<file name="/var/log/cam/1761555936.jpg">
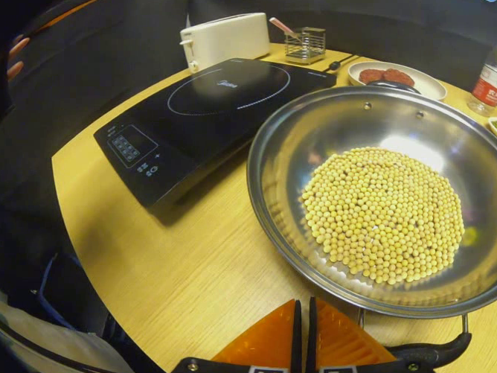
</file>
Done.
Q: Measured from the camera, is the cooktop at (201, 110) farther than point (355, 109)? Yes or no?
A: yes
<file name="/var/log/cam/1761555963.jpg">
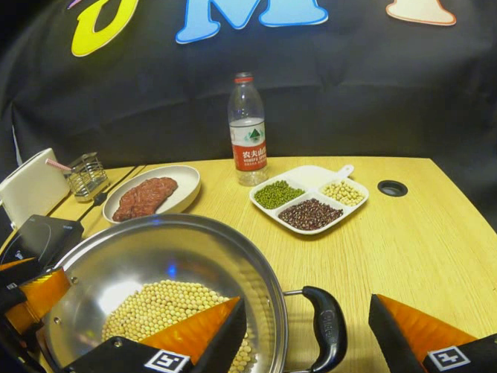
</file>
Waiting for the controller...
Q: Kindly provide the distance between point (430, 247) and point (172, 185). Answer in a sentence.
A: The distance separating point (430, 247) and point (172, 185) is roughly 46.2 cm.
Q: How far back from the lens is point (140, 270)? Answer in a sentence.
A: The camera depth at point (140, 270) is 26.0 cm.
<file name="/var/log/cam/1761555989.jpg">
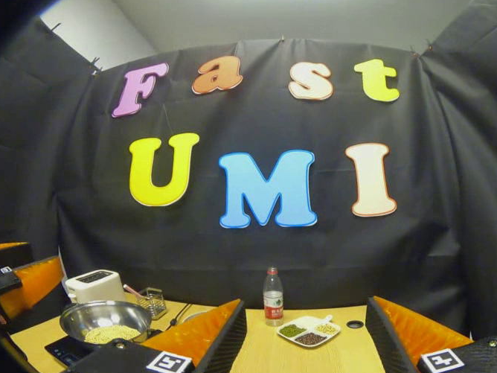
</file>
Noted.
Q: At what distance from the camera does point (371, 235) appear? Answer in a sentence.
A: Point (371, 235) is at a depth of 72.2 cm.
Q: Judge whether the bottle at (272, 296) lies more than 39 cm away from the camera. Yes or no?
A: yes
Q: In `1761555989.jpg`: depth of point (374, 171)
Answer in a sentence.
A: The distance between the lens and point (374, 171) is 76.0 cm.
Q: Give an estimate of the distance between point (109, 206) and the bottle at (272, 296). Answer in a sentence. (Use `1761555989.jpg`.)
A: Measured in 3D, the distance from point (109, 206) to the bottle at (272, 296) is 81.3 cm.
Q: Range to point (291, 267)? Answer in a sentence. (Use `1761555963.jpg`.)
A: The range from the camera to point (291, 267) is 25.6 cm.
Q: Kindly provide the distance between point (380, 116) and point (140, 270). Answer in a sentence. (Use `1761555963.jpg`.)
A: The direct distance between point (380, 116) and point (140, 270) works out to 52.5 cm.
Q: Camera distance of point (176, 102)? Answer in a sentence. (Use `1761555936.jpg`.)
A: From where the picture was taken, point (176, 102) is about 32.7 cm away.
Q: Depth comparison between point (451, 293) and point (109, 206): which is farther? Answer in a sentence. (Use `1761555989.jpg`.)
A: Between point (451, 293) and point (109, 206), the one lying at greater depth is point (109, 206).
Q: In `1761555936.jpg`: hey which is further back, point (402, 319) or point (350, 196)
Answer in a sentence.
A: Of point (402, 319) and point (350, 196), the more remote from the camera is point (350, 196).
